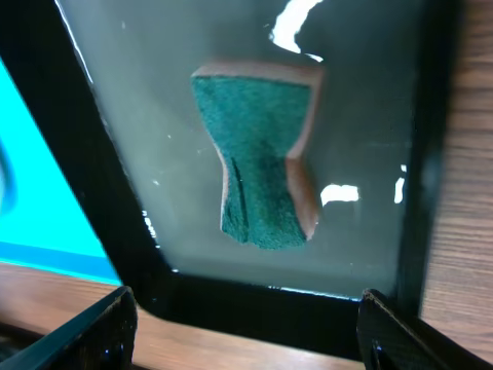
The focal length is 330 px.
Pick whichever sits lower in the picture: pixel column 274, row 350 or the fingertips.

Pixel column 274, row 350.

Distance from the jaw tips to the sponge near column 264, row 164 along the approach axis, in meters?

0.075 meters.

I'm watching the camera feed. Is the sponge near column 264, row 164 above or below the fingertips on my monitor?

Above.

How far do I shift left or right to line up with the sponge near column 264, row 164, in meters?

0.009 meters right.

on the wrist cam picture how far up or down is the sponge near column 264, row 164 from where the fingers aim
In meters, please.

0.014 meters up.

